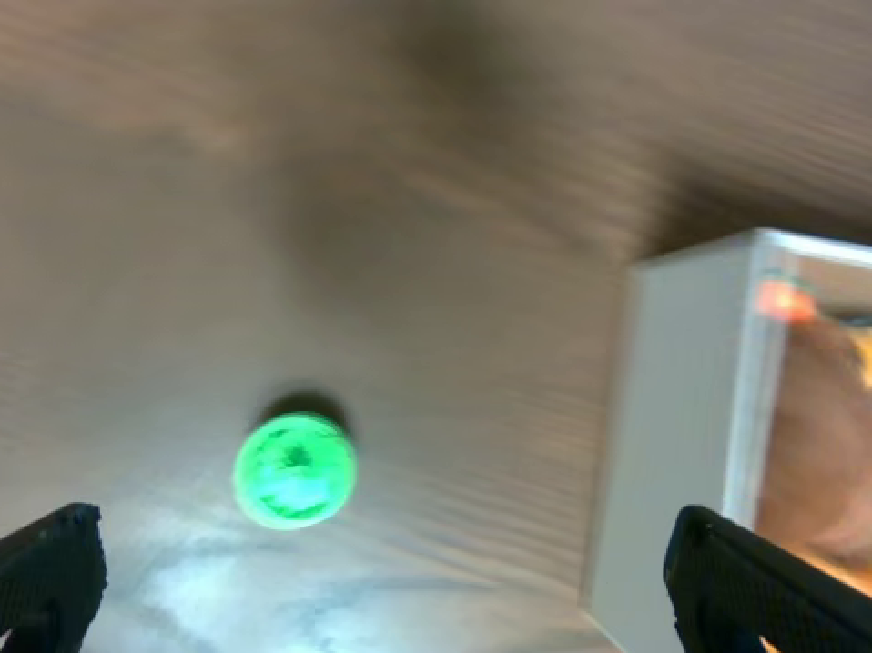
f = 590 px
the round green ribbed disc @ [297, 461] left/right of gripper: Left
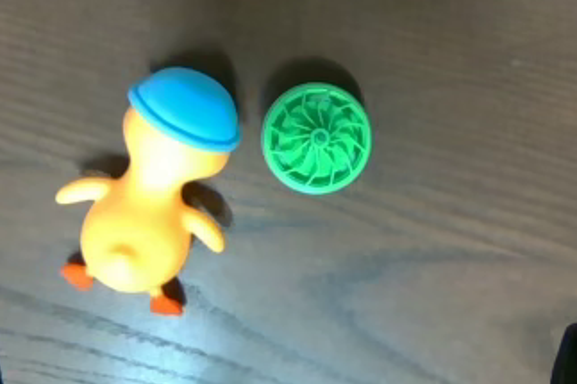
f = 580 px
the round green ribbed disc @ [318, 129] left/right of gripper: Right
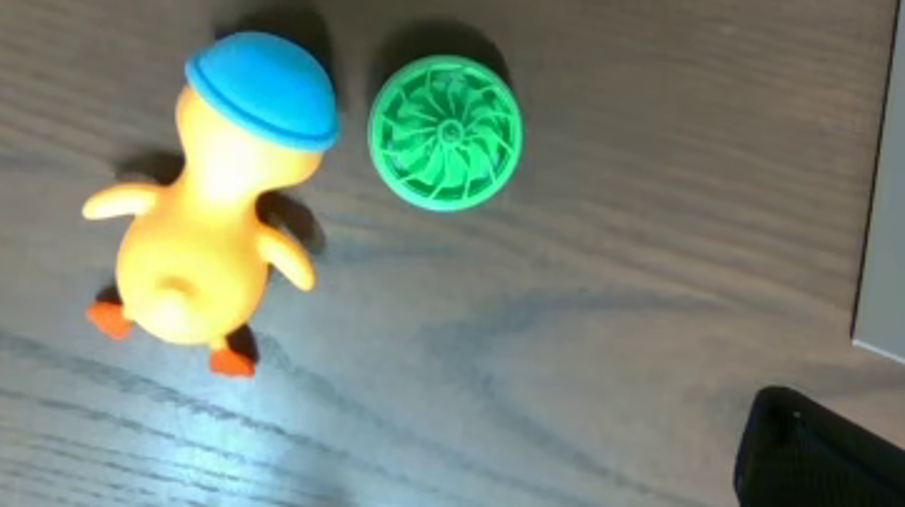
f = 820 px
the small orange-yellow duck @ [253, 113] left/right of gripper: Left
